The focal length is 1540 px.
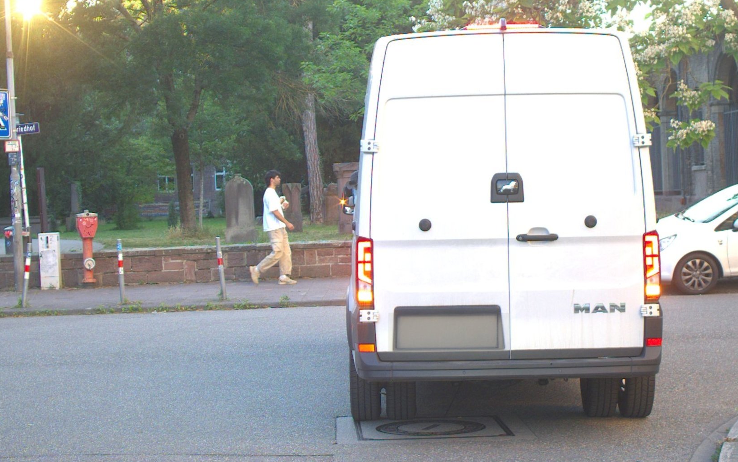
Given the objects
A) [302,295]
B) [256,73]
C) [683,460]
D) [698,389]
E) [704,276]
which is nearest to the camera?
[683,460]

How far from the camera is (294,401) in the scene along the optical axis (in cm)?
1162

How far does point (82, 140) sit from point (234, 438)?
63.0 meters

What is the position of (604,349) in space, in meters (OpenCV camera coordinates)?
(1.43, 0.71, 9.37)

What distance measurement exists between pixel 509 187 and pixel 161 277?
1722cm

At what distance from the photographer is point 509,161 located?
9.35m

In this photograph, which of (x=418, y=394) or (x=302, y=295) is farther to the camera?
(x=302, y=295)

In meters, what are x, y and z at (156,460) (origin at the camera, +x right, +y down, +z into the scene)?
(-1.26, 1.35, 9.18)

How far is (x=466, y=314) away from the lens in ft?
30.8

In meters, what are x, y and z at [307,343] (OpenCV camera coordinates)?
(-0.65, 1.17, 16.27)

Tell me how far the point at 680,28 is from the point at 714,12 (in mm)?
532

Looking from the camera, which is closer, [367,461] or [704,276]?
[367,461]

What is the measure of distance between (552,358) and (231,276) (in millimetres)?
16837

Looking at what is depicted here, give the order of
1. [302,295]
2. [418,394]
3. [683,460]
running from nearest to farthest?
[683,460] → [418,394] → [302,295]

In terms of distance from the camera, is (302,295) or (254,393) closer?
(254,393)

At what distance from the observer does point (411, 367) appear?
943 cm

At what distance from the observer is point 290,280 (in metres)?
25.6

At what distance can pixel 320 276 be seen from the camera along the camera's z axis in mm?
25820

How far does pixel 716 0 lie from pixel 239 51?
52.6ft

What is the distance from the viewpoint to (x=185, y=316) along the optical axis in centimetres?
2108

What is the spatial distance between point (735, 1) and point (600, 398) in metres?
13.4

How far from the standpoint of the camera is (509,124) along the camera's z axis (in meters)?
9.36

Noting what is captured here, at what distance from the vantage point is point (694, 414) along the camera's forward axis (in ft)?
35.5
